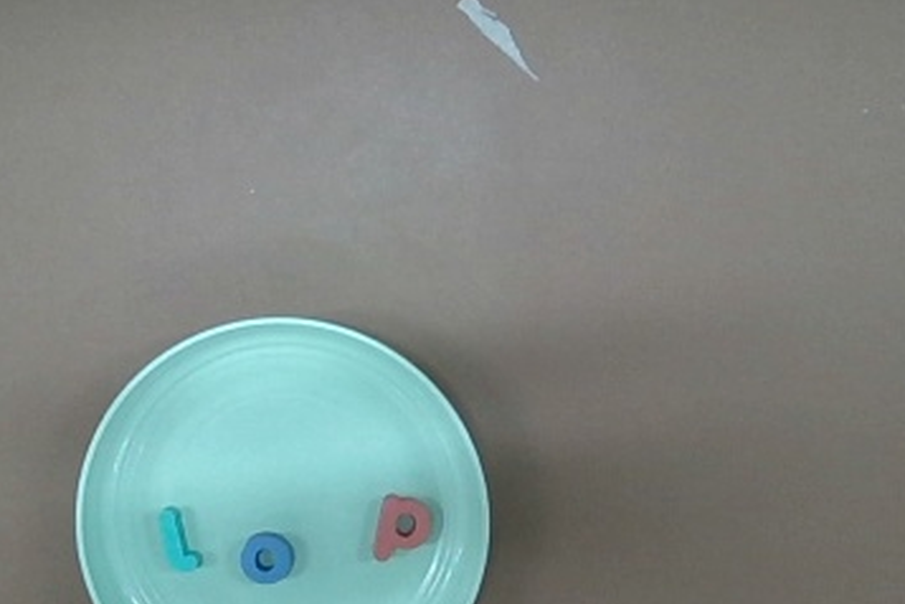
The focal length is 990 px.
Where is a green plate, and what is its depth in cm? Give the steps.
Position in the image: (272, 425)
Opposite edges: (77, 522), (487, 522)
Span in pixels = 487 − 77 = 410 px
Actual span ≈ 19.7 cm
Distance from the camera = focal length × actual span ÷ span in pixels = 990 × 19.7 ÷ 410 = 47.6 cm
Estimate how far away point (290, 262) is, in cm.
48.9
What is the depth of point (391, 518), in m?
0.480
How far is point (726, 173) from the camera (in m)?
0.480
